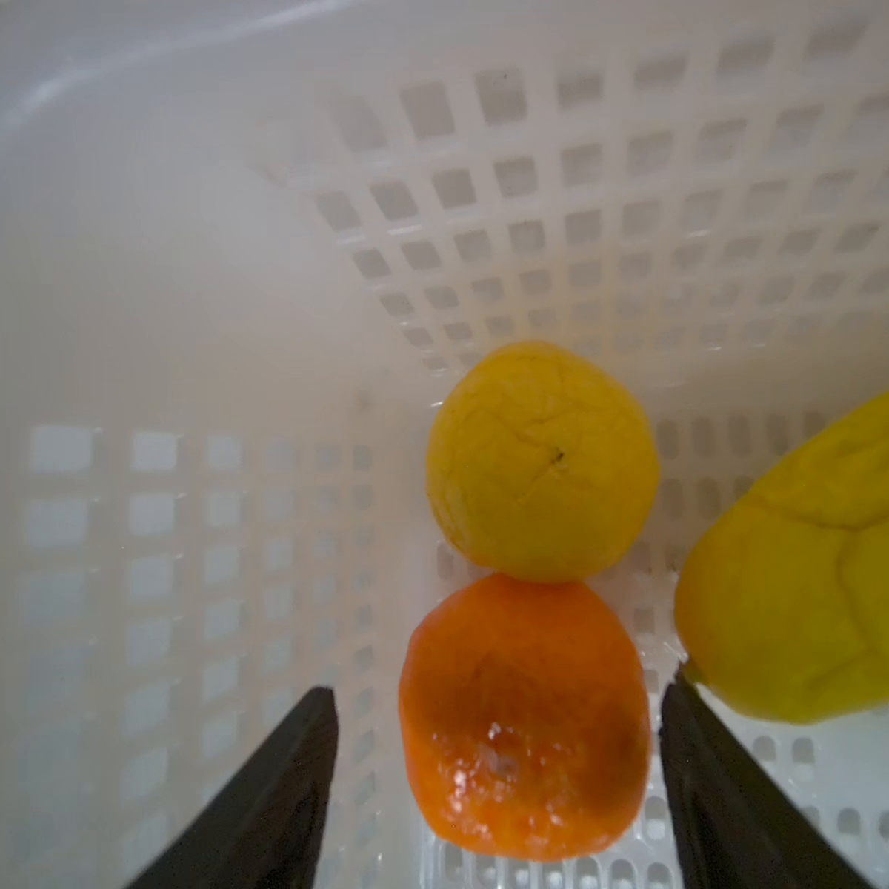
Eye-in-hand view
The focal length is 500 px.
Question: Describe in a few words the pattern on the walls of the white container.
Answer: Grid of small squarish holes

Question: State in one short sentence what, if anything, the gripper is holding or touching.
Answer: The gripper's fingers are on either side of the orange object, but it isn't clear that they are touching it.

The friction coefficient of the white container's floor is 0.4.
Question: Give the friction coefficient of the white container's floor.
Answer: 0.4

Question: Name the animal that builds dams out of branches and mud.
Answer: The beaver

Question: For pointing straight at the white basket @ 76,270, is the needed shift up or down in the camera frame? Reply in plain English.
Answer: Up, as the camera sees it.

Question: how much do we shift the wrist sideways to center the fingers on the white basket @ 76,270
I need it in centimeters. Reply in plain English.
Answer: Roughly 6.3 cm left for the white basket @ 76,270.

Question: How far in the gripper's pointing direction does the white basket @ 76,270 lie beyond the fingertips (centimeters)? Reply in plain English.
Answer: 1.7 cm or so.

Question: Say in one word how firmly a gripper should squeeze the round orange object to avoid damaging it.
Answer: Gently

